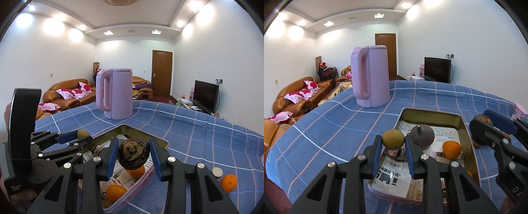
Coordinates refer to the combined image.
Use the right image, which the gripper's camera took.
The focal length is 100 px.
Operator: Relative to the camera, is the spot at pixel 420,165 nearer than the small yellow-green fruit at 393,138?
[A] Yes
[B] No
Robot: A
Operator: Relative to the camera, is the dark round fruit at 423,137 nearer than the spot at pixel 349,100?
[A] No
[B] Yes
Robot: B
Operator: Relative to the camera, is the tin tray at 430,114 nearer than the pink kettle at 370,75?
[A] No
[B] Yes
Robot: B
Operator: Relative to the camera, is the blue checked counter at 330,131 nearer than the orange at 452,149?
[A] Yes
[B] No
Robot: B
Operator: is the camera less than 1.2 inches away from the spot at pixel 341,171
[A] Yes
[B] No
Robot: B
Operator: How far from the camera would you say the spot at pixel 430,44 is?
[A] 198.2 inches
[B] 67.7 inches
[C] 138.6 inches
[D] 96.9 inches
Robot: B
